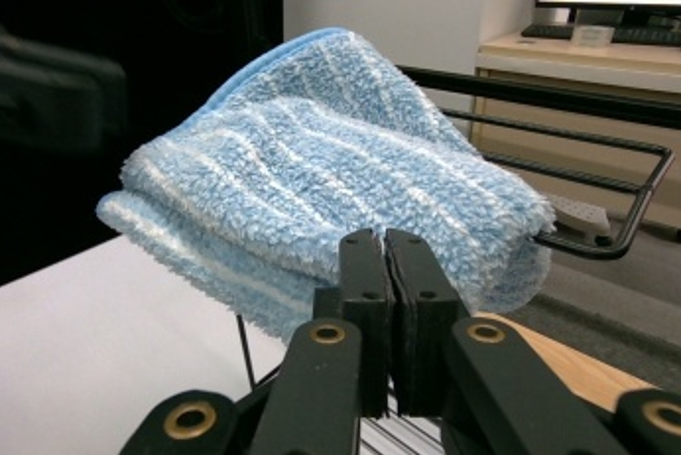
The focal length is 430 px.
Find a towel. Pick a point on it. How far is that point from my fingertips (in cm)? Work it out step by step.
Where the fingertips would meet: pixel (375, 268), depth ~ 11.2 cm
Towel: pixel (317, 152), depth ~ 16.6 cm
Ahead = object depth - fingertip depth = 16.6 - 11.2 = 5.4 cm
Right of the fingertips ~ -1.8 cm
Down from the fingertips ~ -4.1 cm
Straight-line distance = sqrt(ahead**2 + right**2 + down**2) = sqrt(5.4**2 + (-1.8)**2 + (-4.1)**2) = 7.0 cm
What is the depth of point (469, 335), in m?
0.067
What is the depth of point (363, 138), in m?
0.167
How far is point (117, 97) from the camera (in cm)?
15.8
